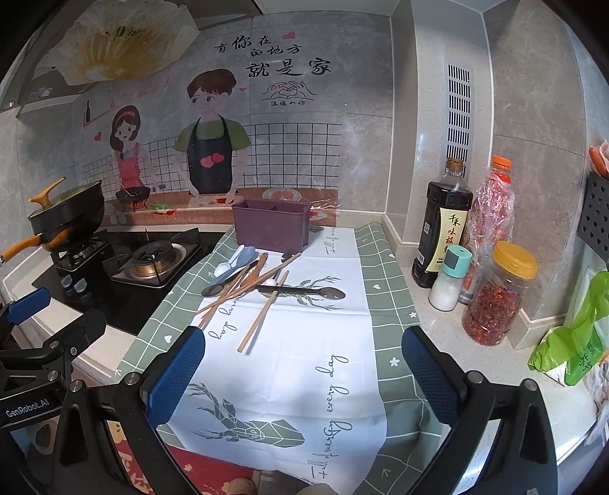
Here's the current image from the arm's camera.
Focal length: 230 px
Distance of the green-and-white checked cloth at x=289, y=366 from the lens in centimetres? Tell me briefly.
Around 29.5 centimetres.
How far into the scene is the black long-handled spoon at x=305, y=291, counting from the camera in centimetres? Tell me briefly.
Roughly 43.0 centimetres.
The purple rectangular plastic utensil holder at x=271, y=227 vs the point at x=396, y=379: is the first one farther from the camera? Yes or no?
Yes
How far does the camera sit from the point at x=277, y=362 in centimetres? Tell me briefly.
30.0 centimetres from the camera.
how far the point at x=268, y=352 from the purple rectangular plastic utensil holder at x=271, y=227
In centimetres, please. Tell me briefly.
It comes to 30.8 centimetres.
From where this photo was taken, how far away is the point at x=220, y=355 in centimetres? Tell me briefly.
It's roughly 30.4 centimetres from the lens.
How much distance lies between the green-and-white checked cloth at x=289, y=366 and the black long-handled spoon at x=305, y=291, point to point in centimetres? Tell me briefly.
I get 16.1 centimetres.
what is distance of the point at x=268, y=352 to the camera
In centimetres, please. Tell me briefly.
It's roughly 31.4 centimetres from the lens.
